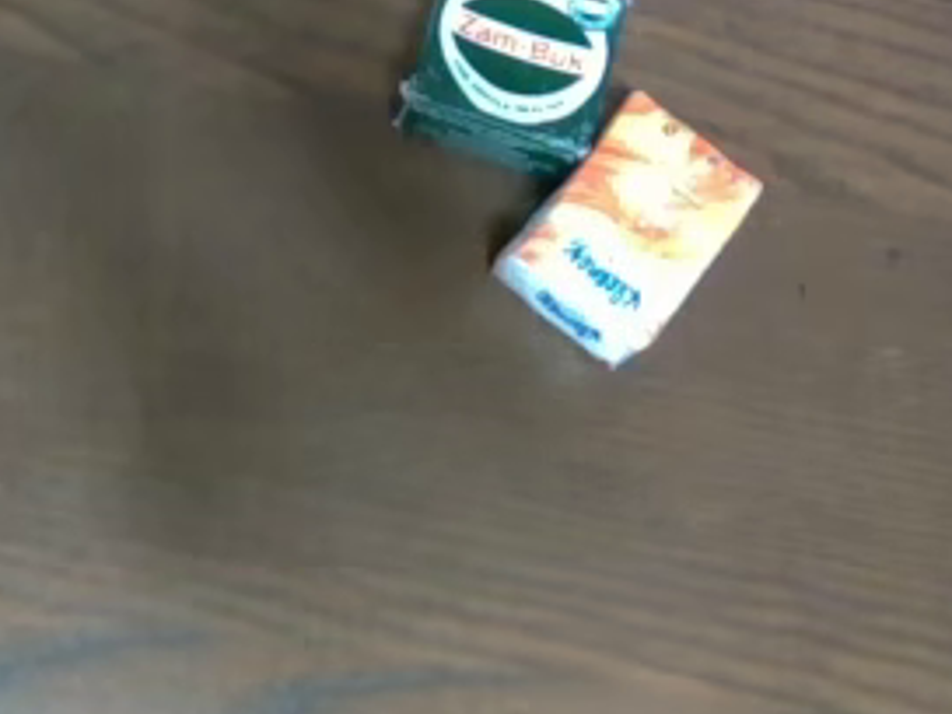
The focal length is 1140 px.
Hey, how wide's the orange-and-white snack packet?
About 51 millimeters.
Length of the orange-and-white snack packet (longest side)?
About 75 millimeters.
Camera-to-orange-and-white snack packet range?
About 354 millimeters.
